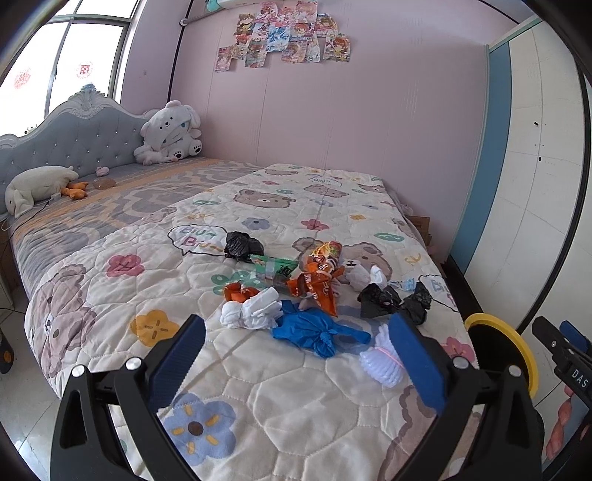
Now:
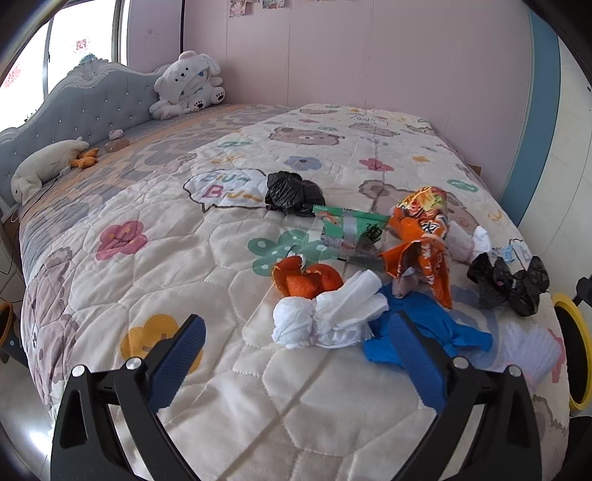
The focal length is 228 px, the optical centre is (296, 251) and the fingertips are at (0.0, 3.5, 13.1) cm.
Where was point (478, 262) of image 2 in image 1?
[369, 289]
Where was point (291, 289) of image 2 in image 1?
[233, 298]
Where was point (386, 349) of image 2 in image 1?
[283, 331]
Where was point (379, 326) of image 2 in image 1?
[282, 321]
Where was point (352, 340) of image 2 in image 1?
[262, 324]
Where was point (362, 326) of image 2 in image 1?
[270, 319]
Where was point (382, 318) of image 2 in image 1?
[283, 316]
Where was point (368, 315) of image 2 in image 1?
[270, 310]
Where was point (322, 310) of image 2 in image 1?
[245, 305]
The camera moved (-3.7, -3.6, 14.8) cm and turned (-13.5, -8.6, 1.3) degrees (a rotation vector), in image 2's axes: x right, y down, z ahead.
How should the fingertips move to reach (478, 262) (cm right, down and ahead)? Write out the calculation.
In image 1: (369, 289)
Lens distortion: too large to triangulate
Depth ≈ 19.9 cm
Right of the camera ≈ 21.0 cm
Down from the camera ≈ 1.2 cm
Offset = (right, down, depth) - fingertips = (21.0, 1.2, 19.9) - (0.0, 3.5, 13.1) = (21.0, -2.3, 6.8) cm
Is that point where the fingertips would close? no
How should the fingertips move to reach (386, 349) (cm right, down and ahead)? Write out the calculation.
In image 1: (283, 331)
Lens distortion: too large to triangulate
Depth ≈ 14.3 cm
Right of the camera ≈ 6.4 cm
Down from the camera ≈ 7.0 cm
Offset = (right, down, depth) - fingertips = (6.4, 7.0, 14.3) - (0.0, 3.5, 13.1) = (6.4, 3.5, 1.2) cm
Is that point where the fingertips would close? no
